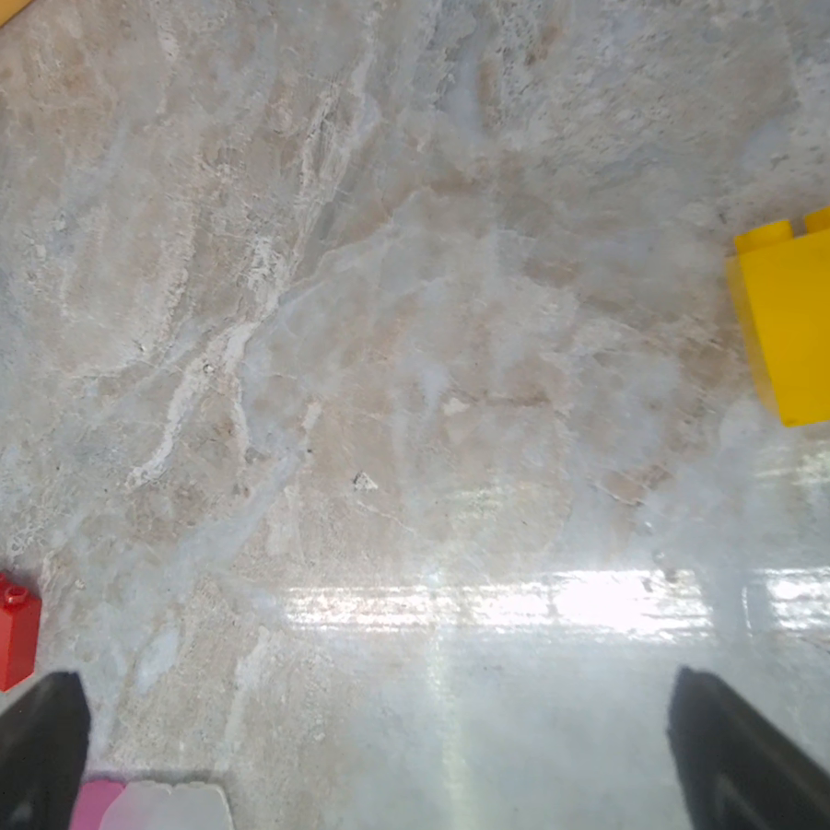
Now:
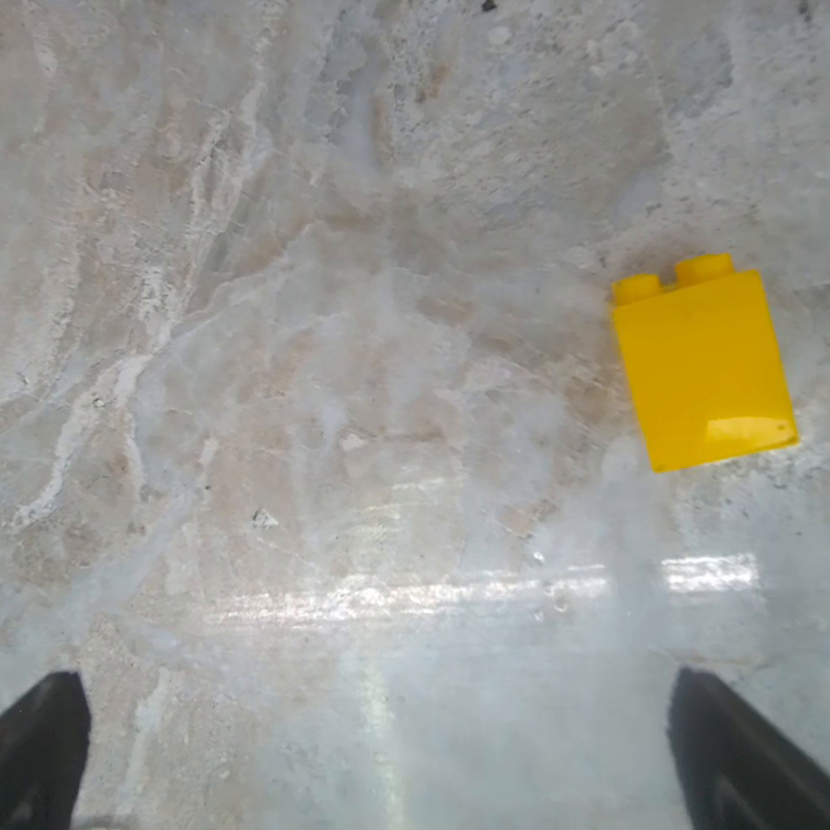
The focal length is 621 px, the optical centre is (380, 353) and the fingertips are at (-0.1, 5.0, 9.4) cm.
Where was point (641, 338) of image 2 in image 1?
[771, 284]
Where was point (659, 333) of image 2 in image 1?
[791, 278]
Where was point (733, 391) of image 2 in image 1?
out of view
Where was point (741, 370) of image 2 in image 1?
out of view
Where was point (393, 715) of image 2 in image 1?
[491, 685]
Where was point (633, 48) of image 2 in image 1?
out of view
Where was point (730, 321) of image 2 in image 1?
out of view
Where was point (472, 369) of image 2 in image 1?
[579, 332]
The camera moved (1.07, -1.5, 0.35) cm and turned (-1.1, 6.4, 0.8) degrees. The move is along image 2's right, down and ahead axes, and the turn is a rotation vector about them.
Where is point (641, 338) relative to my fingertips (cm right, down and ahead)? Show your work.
Match in image 1: (771, 284)
Lens distortion: small
Corrected for the turn = (771, 284) rotated by (1.1, -6.4, -0.8) degrees = (680, 272)
Disparity in y = 272 − 338 = -66 px
Pixels from centre = 272 − 353 = -81 px
Depth = (focal length × move down − pixels from centre × move ahead) ÷ disparity = (621 × (-1.5) − (-81) × 0.35) ÷ (-66) = (-931.5 − (-28.35)) ÷ (-66) = -903.15 ÷ (-66) = 13.7 cm
Right of the camera = (x − centre x) × depth ÷ focal length = (641 − 380) × 13.7 ÷ 621 = 5.8 cm
Down from the camera = (y − centre y) × depth ÷ focal length = (338 − 353) × 13.7 ÷ 621 = -0.3 cm
Offset = (right, down, depth) − fingertips = (5.8, -0.3, 13.7) − (-0.1, 5.0, 9.4) = (5.9, -5.3, 4.3) cm
Between the fingers? no
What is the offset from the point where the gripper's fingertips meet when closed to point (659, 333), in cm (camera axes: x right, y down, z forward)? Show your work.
Match in image 1: (791, 278)
Lens distortion: small
Corrected for the turn = (791, 278) rotated by (1.1, -6.4, -0.8) degrees = (698, 266)
Disparity in y = 266 − 333 = -67 px
Pixels from centre = 266 − 353 = -87 px
Depth = (focal length × move down − pixels from centre × move ahead) ÷ disparity = (621 × (-1.5) − (-87) × 0.35) ÷ (-67) = (-931.5 − (-30.45)) ÷ (-67) = -901.05 ÷ (-67) = 13.4 cm
Right of the camera = (x − centre x) × depth ÷ focal length = (659 − 380) × 13.4 ÷ 621 = 6.0 cm
Down from the camera = (y − centre y) × depth ÷ focal length = (333 − 353) × 13.4 ÷ 621 = -0.4 cm
Offset = (right, down, depth) − fingertips = (6.0, -0.4, 13.4) − (-0.1, 5.0, 9.4) = (6.1, -5.4, 4.0) cm
Between the fingers? no
